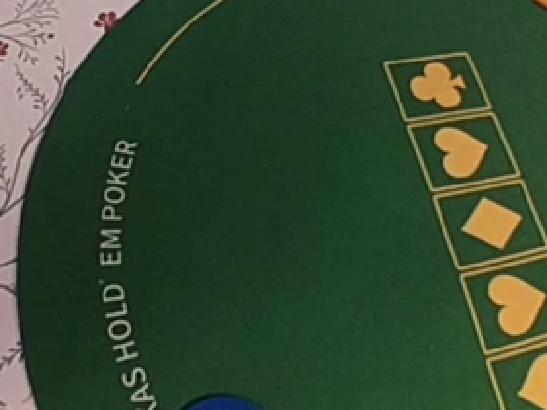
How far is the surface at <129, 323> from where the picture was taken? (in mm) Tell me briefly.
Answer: In camera coordinates, the surface at <129, 323> has a depth of 307 mm.
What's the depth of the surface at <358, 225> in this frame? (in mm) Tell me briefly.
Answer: The surface at <358, 225> sits 334 mm from the camera.
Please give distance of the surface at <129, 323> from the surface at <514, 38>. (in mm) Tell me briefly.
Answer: Taking depth into account, the surface at <129, 323> and the surface at <514, 38> are 288 mm apart.
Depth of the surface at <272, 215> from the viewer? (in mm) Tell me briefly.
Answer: In camera coordinates, the surface at <272, 215> has a depth of 335 mm.
